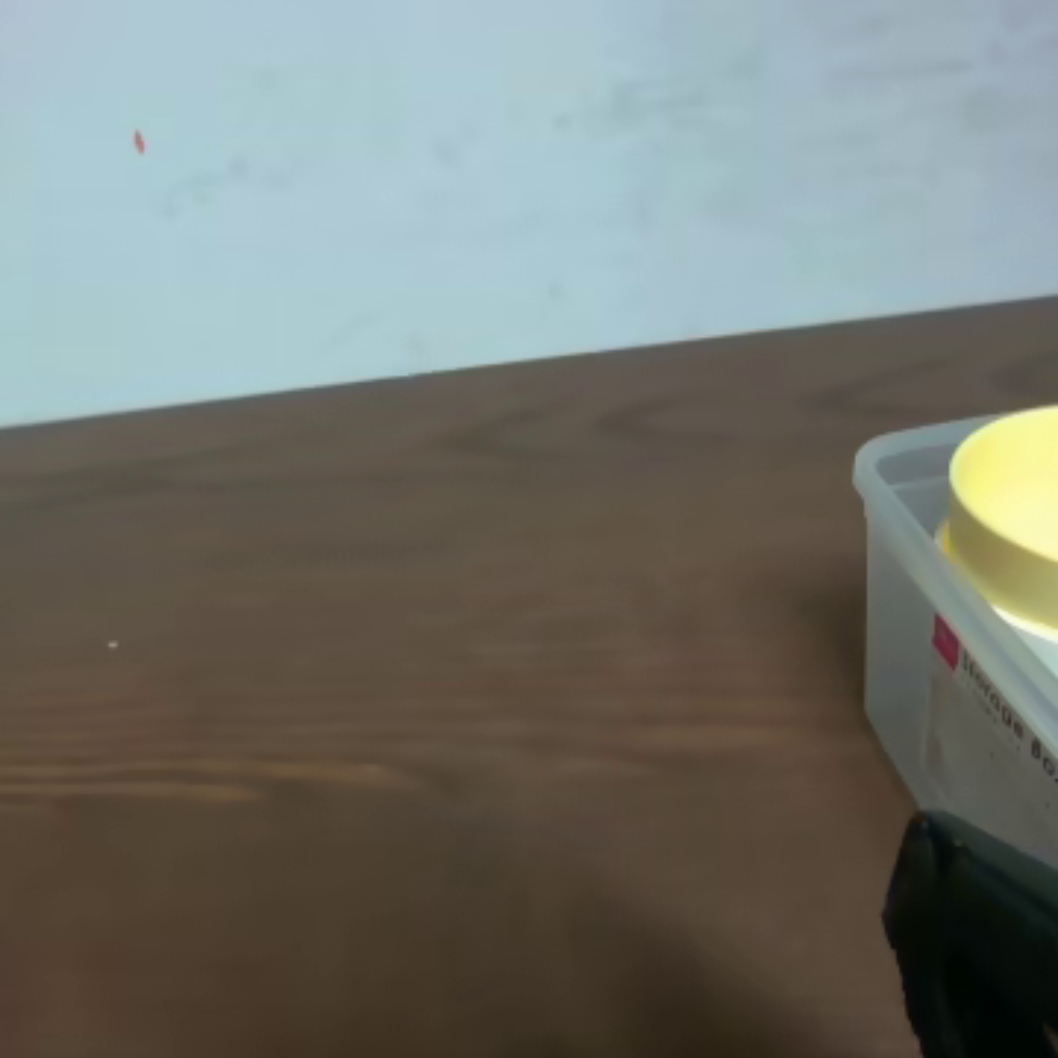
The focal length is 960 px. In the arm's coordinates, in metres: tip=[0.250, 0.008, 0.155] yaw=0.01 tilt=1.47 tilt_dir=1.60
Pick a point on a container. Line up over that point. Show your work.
Container: pixel (1006, 759)
Spot straight below the gripper: below the picture
Gap right in the picture ≈ 0.122 m
Gap up in the picture ≈ 0.095 m
Picture right, in the arm's axes = (cos(yaw), sin(yaw)) = (cos(0.01), sin(0.01)) = (1.000, 0.010)
Picture up, in the arm's axes = (-sin(yaw), cos(yaw)) = (-0.010, 1.000)
Move = gap right × picture right + gap up × picture up = 0.122 × (1.000, 0.010) + 0.095 × (-0.010, 1.000) = (0.121, 0.096) m
New position = tip + move = (0.250, 0.008) + (0.121, 0.096) = (0.371, 0.104) m
Distance to move = √(0.121² + 0.096²) = 0.154 m
Lined up already (within 0.02 m)? 0.154 ≥ 0.02, so no
